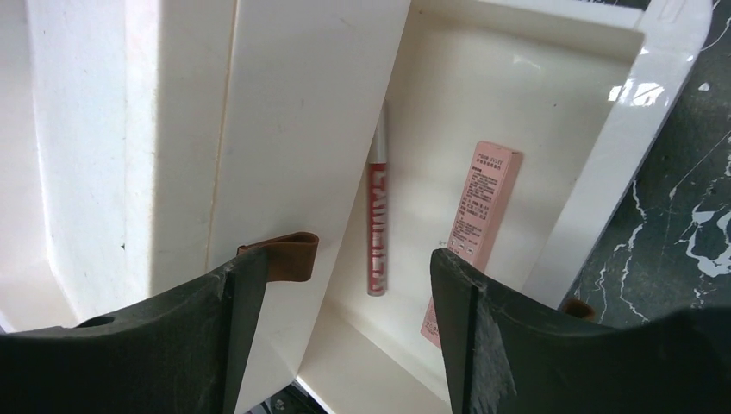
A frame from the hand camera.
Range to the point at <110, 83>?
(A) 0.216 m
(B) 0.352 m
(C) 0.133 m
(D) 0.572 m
(C) 0.133 m
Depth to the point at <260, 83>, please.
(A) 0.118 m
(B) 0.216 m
(A) 0.118 m
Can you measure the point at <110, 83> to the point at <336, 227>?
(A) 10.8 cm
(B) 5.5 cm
(A) 10.8 cm
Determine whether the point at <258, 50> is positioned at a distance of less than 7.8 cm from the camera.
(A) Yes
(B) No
(B) No
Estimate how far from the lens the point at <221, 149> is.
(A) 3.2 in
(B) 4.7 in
(B) 4.7 in
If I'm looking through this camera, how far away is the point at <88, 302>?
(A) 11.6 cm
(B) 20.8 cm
(B) 20.8 cm
